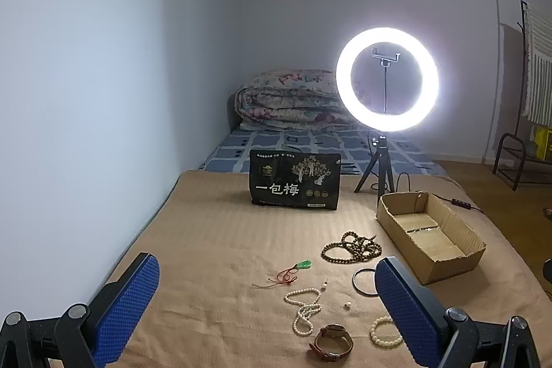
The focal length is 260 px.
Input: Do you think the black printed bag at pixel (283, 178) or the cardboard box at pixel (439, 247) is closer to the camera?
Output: The cardboard box
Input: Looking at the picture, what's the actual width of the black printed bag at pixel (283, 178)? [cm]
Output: 14.4 cm
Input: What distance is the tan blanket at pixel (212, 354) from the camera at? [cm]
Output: 32.3 cm
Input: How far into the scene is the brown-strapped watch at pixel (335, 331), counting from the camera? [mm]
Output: 340 mm
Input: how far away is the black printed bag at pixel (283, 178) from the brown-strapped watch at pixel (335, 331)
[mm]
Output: 418 mm
